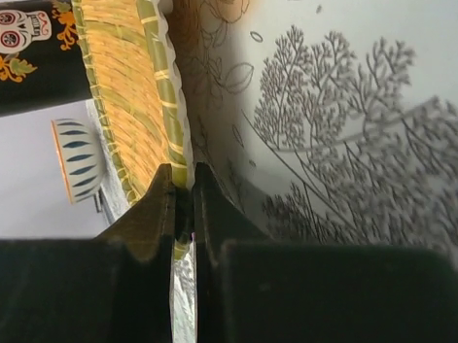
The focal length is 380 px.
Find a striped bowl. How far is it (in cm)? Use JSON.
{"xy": [79, 149], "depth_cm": 45.4}
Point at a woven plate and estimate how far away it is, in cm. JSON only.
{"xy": [128, 56], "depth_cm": 19.2}
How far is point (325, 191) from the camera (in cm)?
9.4
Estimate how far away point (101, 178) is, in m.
0.485
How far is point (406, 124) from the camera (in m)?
0.069
